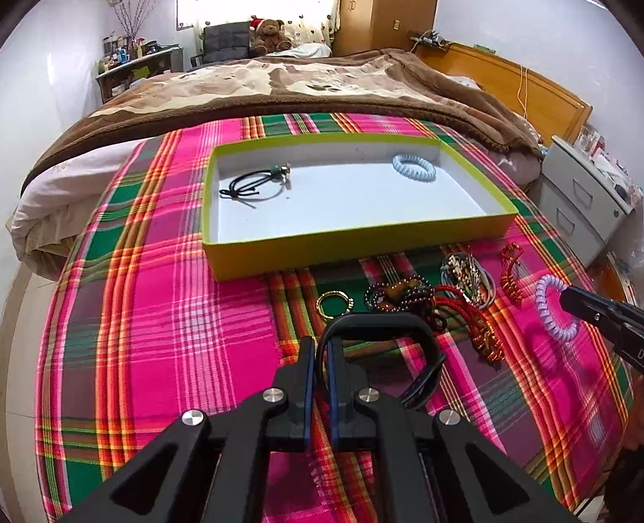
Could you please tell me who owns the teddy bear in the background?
The photo can't show that.
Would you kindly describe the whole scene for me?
A table covered with a bright plaid cloth stands in a bedroom, holding a shallow open box and a scatter of bracelets and hair ties. Black gripper arms reach in from the bottom edge, holding a black band. Behind the table are a bed with a brown patterned blanket, a grey cabinet and a teddy bear.
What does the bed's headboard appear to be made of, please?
The headboard appears to be made of wood.
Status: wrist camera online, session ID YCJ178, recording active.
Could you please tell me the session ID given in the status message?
The session ID is YCJ178.
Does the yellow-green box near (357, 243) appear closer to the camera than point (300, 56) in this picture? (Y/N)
Y
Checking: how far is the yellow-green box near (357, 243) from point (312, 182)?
About 10.3 centimeters.
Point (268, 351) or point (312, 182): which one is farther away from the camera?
I'd go with point (312, 182).
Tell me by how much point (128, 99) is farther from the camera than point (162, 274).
44.1 centimeters, approximately.
